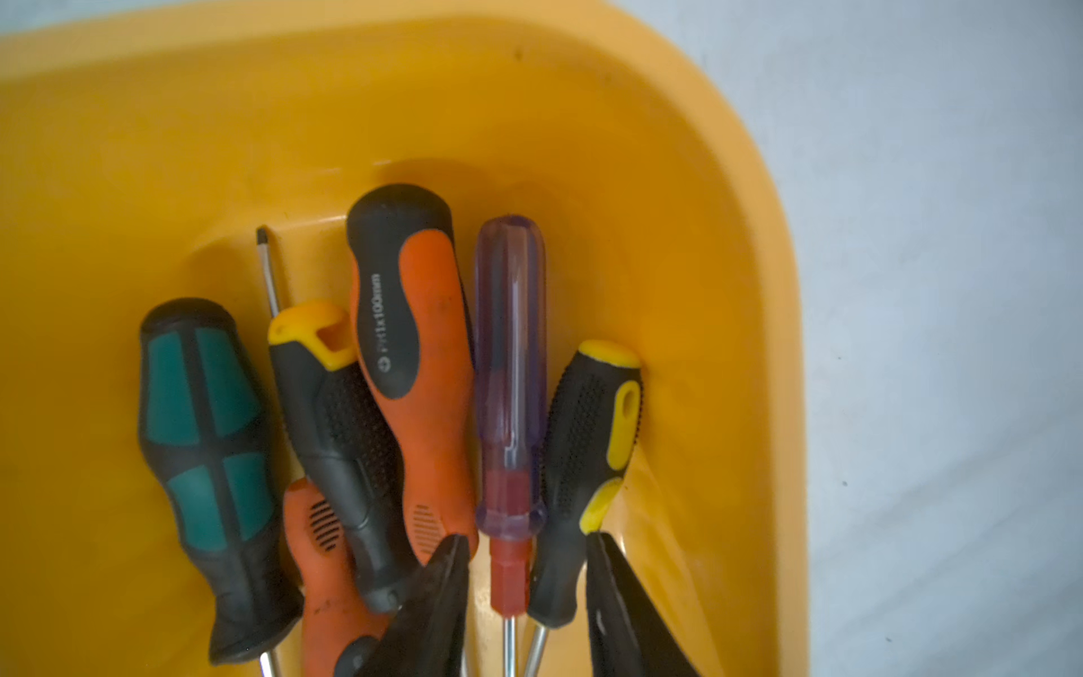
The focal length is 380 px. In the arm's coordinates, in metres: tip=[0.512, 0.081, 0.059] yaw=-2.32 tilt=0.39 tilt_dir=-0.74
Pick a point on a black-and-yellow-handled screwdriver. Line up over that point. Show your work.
Black-and-yellow-handled screwdriver: at (585, 446)
Where the gripper would land: (530, 537)
Error right in the picture ≈ 0.014 m
Error up in the picture ≈ 0.024 m
Picture right, in the arm's axes = (cos(yaw), sin(yaw)) = (cos(-2.32), sin(-2.32)) = (-0.681, -0.732)
Picture up, in the arm's axes = (-sin(yaw), cos(yaw)) = (0.732, -0.681)
Move = error right × picture right + error up × picture up = 0.014 × (-0.681, -0.732) + 0.024 × (0.732, -0.681) = (0.008, -0.027) m
Goal = tip + move = (0.512, 0.081) + (0.008, -0.027) = (0.520, 0.054) m
Distance to move = √(0.008² + (-0.027)²) = 0.028 m
Lined up before the move (within 0.02 m)? 0.028 ≥ 0.02, so no
